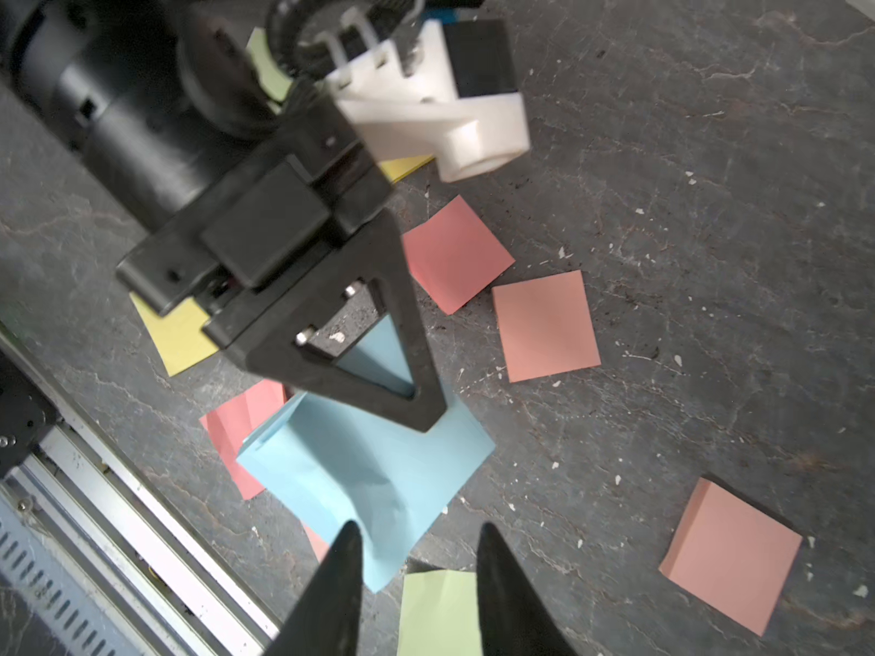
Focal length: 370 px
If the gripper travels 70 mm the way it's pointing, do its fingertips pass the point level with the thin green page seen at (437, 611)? no
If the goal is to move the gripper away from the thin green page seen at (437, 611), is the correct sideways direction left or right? left
